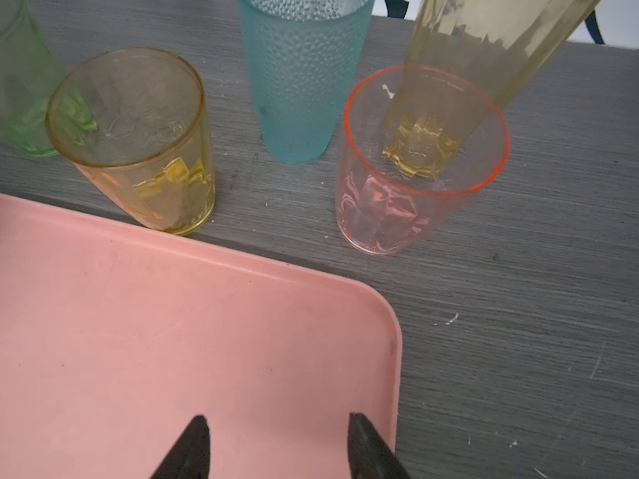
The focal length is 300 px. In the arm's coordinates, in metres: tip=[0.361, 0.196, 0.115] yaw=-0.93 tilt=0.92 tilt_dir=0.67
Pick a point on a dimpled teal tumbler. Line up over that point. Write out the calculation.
Dimpled teal tumbler: at (306, 77)
Going straight down, the gripper lands at: (286, 420)
Gap right in the picture ≈ 0.017 m
Gap up in the picture ≈ 0.172 m
Picture right, in the arm's axes = (cos(yaw), sin(yaw)) = (cos(-0.93), sin(-0.93)) = (0.598, -0.802)
Picture up, in the arm's axes = (-sin(yaw), cos(yaw)) = (0.802, 0.598)
Move = gap right × picture right + gap up × picture up = 0.017 × (0.598, -0.802) + 0.172 × (0.802, 0.598) = (0.148, 0.089) m
Target = tip + move = (0.361, 0.196) + (0.148, 0.089) = (0.509, 0.285) m
Length of the move = √(0.148² + 0.089²) = 0.173 m
Lined up already (within 0.02 m)? 0.173 ≥ 0.02, so no
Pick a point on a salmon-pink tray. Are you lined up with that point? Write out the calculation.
Salmon-pink tray: at (109, 329)
Going straight down, the gripper lands at: (286, 420)
Gap right in the picture ≈ -0.118 m
Gap up in the picture ≈ 0.053 m
Picture right, in the arm's axes = (cos(yaw), sin(yaw)) = (cos(-0.93), sin(-0.93)) = (0.598, -0.802)
Picture up, in the arm's axes = (-sin(yaw), cos(yaw)) = (0.802, 0.598)
Move = gap right × picture right + gap up × picture up = -0.118 × (0.598, -0.802) + 0.053 × (0.802, 0.598) = (-0.028, 0.126) m
Target = tip + move = (0.361, 0.196) + (-0.028, 0.126) = (0.333, 0.322) m
Length of the move = √((-0.028)² + 0.126²) = 0.129 m
Lined up (within 0.02 m)? 0.129 ≥ 0.02, so no
